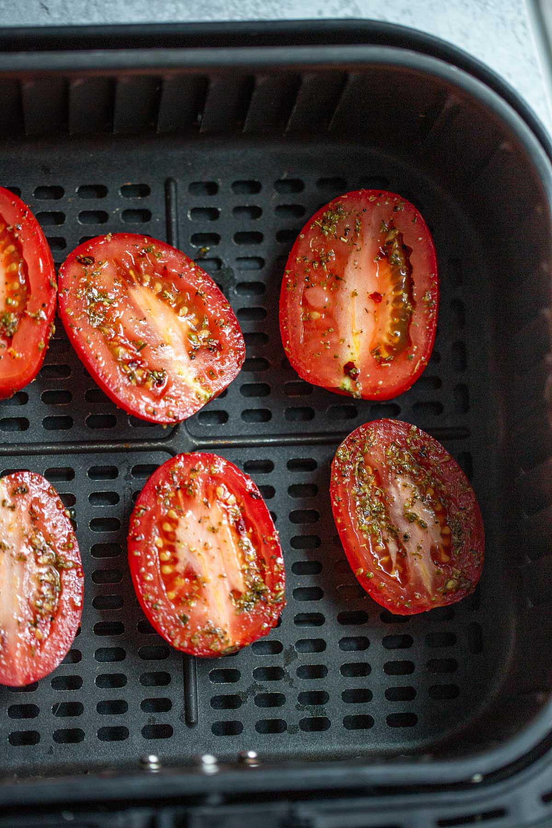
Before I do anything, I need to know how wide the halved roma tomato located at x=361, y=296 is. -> 4.9 cm.
